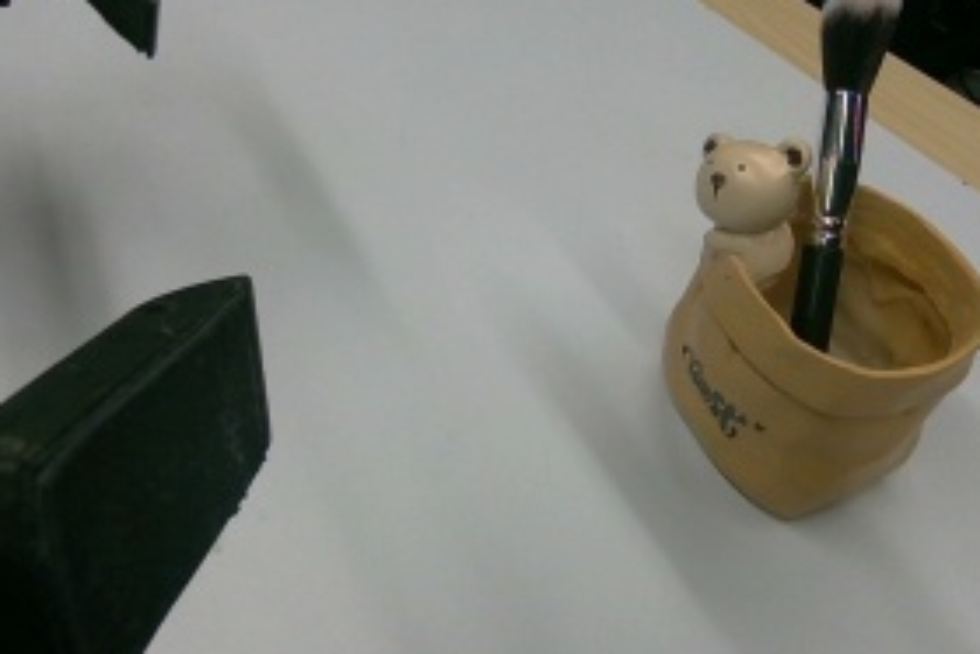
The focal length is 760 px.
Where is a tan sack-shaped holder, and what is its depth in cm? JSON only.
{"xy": [806, 417], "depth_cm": 20.0}
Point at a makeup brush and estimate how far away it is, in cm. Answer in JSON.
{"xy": [862, 5], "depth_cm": 21.7}
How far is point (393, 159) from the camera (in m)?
0.351
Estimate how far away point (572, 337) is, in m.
0.283
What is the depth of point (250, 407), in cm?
8.3
